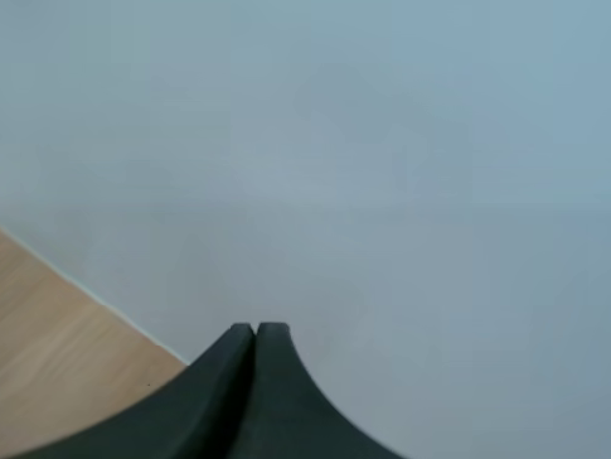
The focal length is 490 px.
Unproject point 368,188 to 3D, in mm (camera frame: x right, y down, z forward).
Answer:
(35, -23, 274)

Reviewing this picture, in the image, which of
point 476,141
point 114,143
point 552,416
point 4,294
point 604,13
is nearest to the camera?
point 604,13

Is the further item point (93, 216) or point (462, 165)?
point (93, 216)

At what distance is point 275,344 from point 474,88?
0.169 metres

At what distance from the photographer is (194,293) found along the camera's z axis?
39.5 centimetres

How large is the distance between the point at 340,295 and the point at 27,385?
272 millimetres

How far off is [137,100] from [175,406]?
0.274 meters

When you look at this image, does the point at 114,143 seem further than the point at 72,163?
No

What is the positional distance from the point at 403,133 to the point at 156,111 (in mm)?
159

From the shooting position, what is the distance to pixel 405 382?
0.346 meters

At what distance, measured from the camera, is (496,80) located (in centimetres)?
21.5

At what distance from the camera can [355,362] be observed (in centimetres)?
35.7

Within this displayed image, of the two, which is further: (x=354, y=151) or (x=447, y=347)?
(x=447, y=347)

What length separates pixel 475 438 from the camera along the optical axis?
1.138 ft

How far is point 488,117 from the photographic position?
225 millimetres

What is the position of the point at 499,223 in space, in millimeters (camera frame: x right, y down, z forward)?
(101, -3, 252)

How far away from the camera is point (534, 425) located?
0.317m

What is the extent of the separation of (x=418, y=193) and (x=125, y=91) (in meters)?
0.195

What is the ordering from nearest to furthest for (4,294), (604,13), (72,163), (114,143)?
(604,13), (114,143), (72,163), (4,294)

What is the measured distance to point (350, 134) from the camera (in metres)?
0.260

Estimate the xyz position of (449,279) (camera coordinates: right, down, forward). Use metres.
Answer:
(0.083, 0.029, 0.284)

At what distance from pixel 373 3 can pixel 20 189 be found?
1.155ft

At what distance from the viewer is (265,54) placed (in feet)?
0.835
